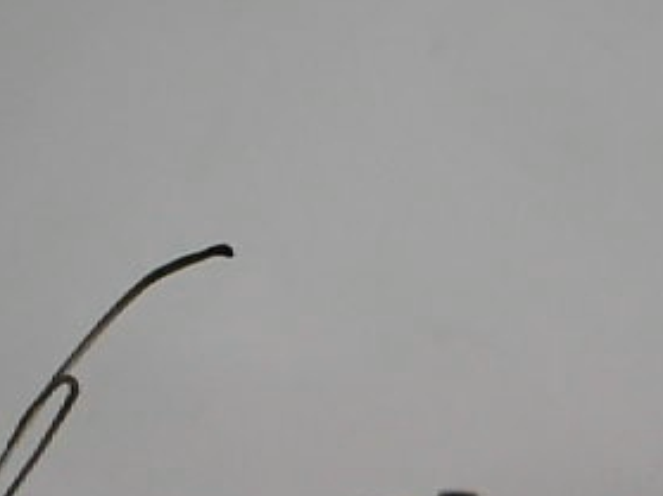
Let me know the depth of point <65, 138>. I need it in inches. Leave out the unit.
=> 13.7
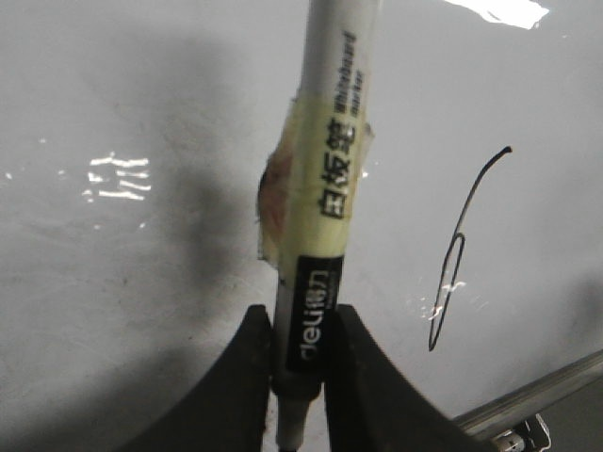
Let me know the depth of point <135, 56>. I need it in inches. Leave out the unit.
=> 5.0
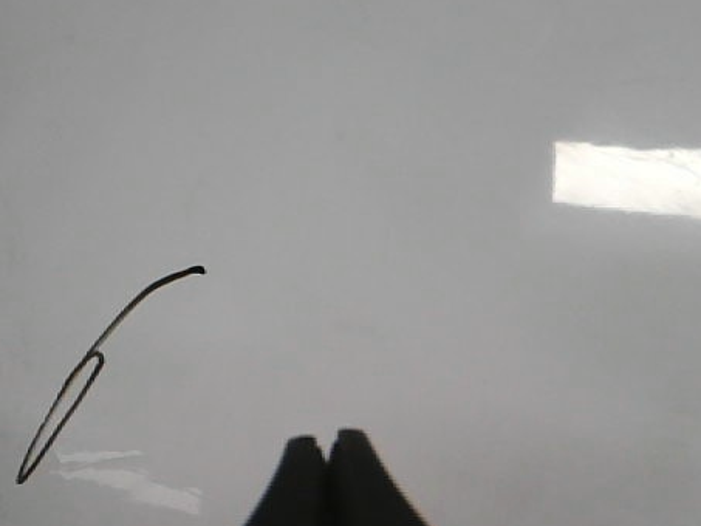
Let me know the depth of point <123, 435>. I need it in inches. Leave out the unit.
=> 11.3
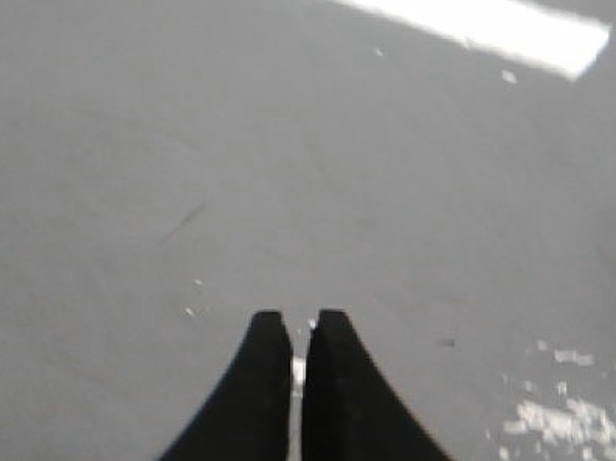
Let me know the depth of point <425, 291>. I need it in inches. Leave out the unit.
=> 9.8
